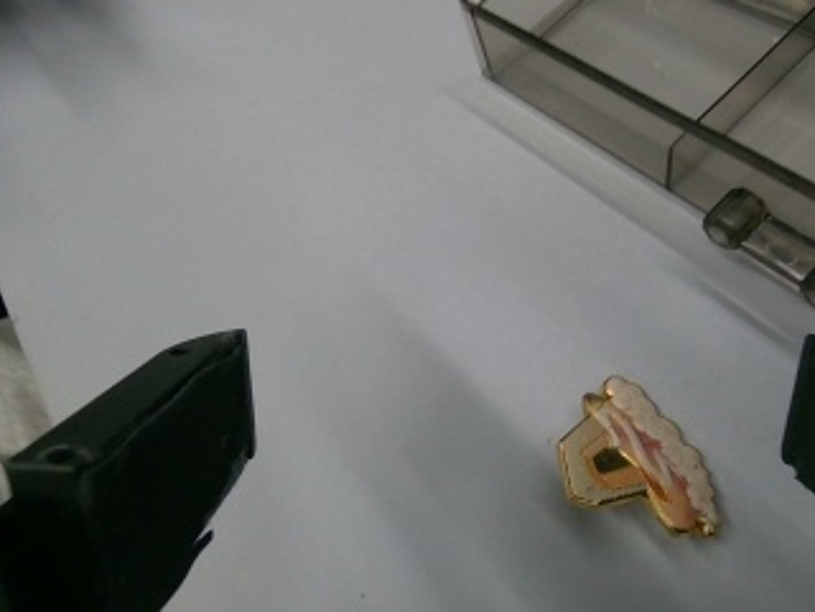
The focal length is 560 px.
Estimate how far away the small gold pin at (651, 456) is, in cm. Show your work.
Actual size ≈ 3.0 cm
Edge pixels: (567, 432), (707, 472)
Apparent size = √((707 - 567)² + (472 - 432)²) = 146 px
Distance from the camera = focal length · actual size / apparent size = 560 · 3.0 / 146 = 11.5 cm
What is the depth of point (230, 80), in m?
0.227
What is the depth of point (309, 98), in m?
0.209
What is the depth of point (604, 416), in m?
0.124
